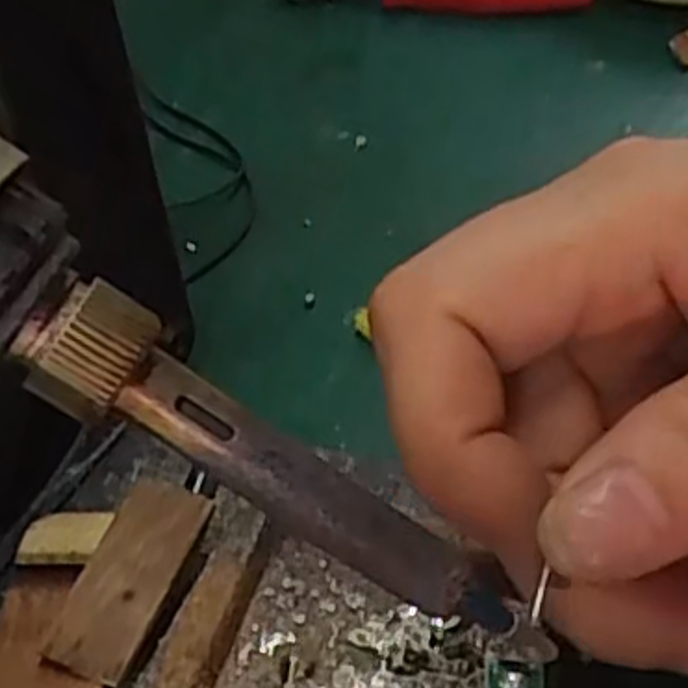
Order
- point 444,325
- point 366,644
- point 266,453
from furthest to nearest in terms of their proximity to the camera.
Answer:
point 366,644 > point 444,325 > point 266,453

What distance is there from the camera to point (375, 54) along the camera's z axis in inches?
14.67

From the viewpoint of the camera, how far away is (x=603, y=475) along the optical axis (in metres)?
0.136

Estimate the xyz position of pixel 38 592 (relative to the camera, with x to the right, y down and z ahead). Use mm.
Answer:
(-61, 50, 216)

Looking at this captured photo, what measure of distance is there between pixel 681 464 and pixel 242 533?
0.373 ft

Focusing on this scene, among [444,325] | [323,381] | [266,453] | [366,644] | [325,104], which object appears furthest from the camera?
[325,104]

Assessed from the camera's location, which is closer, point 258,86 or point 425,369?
point 425,369

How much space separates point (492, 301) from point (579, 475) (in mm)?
26

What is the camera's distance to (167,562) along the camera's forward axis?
20.9cm

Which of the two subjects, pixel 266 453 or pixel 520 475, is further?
pixel 520 475

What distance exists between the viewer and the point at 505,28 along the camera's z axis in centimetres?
38.2

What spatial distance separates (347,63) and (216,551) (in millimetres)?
206

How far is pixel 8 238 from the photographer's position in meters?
0.103

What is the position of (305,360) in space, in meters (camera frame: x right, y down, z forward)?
(-0.010, 0.004, 0.272)

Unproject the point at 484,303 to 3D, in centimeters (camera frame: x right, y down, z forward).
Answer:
(1.9, -0.6, 14.3)

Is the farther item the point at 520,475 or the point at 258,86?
the point at 258,86

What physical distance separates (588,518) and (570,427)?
2.8 cm

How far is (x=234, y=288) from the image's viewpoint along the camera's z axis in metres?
0.294

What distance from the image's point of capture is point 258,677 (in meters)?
0.213

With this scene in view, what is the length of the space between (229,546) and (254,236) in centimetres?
11.4

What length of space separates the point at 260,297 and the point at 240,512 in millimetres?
78

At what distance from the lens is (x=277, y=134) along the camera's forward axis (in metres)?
0.340

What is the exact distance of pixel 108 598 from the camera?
0.678 feet
